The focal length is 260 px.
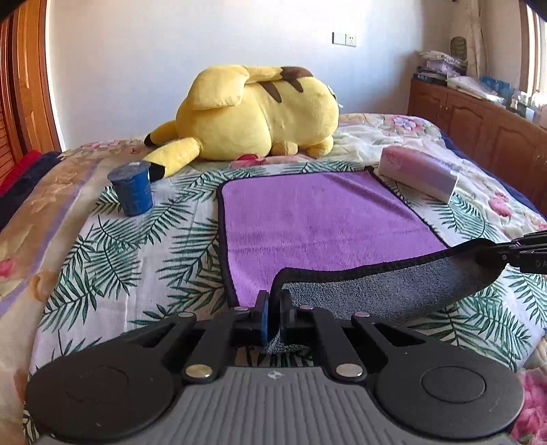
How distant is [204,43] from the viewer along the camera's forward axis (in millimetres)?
1082

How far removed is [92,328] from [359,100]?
1.798 m

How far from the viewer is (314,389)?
0.175 feet

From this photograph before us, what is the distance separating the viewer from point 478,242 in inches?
7.48

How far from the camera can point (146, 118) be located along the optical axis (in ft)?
4.185

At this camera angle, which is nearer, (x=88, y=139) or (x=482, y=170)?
(x=482, y=170)

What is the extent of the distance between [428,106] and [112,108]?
2.036 metres

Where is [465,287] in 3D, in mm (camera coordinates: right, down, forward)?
(161, 42, 169)

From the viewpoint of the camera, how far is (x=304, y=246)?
0.278 m

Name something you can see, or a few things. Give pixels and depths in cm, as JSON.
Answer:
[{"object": "towel", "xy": [318, 219], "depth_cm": 31.9}, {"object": "purple tissue pack", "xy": [419, 173], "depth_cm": 39.4}, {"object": "big yellow plush toy", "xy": [253, 116], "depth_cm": 48.9}, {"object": "blue cup", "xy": [132, 187], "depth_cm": 30.2}, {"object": "bed", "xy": [103, 260], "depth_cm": 25.5}]

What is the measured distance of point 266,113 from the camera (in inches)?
19.90

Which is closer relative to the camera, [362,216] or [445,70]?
[362,216]

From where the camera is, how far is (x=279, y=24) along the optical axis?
1092mm

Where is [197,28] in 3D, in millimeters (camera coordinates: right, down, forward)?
(-439, -1164, 1012)

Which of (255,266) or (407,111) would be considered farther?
(407,111)

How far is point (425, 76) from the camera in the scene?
1268mm

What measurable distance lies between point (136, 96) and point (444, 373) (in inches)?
65.56
